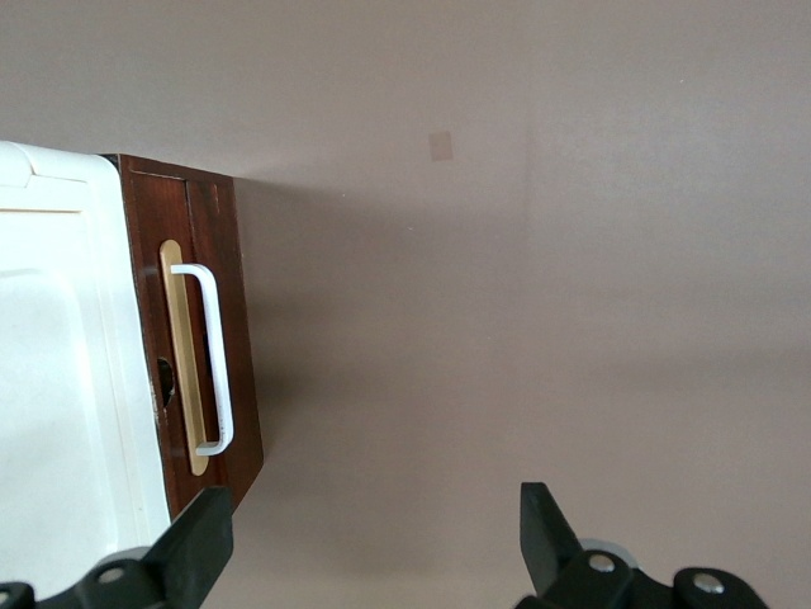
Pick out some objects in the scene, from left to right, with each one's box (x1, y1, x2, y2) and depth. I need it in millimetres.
- white plastic tray: [0, 142, 169, 598], 299 mm
- brown wooden cabinet: [108, 155, 264, 518], 449 mm

